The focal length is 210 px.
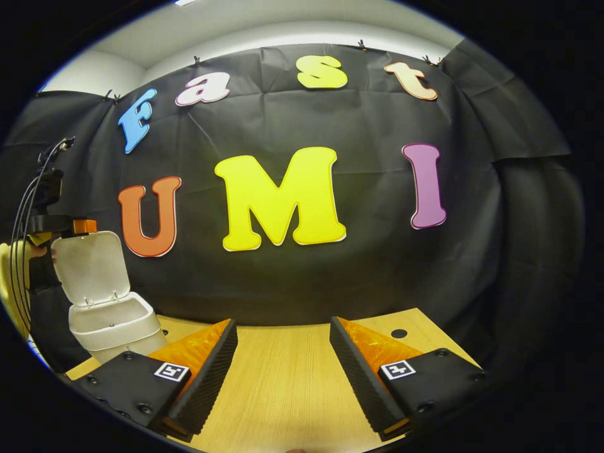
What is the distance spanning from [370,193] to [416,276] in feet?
1.164

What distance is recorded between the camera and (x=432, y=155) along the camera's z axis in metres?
0.536

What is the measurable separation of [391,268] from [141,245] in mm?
884

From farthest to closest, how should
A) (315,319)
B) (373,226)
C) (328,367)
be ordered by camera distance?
(315,319) > (373,226) > (328,367)

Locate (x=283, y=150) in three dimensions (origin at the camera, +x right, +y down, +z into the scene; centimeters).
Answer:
(-5.0, -25.1, 54.8)

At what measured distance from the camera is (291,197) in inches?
21.40

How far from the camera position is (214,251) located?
56.5 centimetres

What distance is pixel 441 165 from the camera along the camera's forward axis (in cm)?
53.8

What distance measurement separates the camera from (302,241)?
55.5 cm

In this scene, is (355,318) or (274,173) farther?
(355,318)

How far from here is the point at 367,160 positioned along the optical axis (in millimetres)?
546

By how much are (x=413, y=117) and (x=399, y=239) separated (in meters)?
0.489

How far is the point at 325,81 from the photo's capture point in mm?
560

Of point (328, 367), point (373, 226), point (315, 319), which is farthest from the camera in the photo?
point (315, 319)

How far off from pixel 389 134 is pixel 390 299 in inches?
24.29

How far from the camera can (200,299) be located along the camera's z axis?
58.4 centimetres

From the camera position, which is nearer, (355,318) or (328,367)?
(328,367)

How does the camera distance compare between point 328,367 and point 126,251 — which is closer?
point 328,367

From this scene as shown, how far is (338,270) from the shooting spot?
572 millimetres

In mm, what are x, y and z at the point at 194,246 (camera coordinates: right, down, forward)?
(-338, 72, 567)

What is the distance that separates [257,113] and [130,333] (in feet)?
2.454

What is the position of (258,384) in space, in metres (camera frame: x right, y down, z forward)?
(-0.095, 0.433, 0.339)

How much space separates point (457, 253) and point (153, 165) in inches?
46.08
